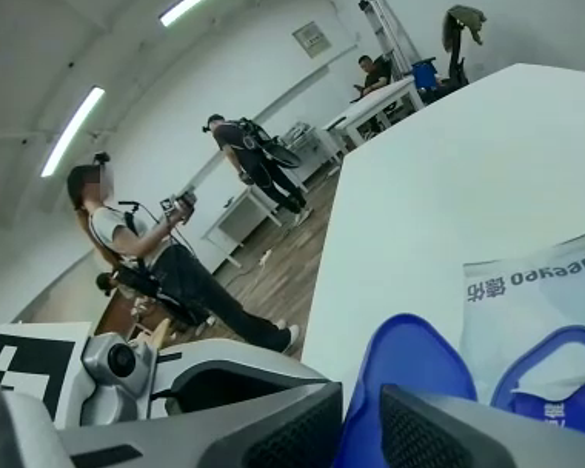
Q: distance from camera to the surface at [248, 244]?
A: 3.89 m
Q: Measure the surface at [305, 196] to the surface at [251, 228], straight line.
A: 1.11 m
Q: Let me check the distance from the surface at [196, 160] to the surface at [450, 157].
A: 4.01 m
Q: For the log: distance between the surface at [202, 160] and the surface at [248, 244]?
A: 1.51 m
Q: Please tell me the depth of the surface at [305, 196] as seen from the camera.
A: 3.59 m
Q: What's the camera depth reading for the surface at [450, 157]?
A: 0.30 m
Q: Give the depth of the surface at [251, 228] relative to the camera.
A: 4.07 m
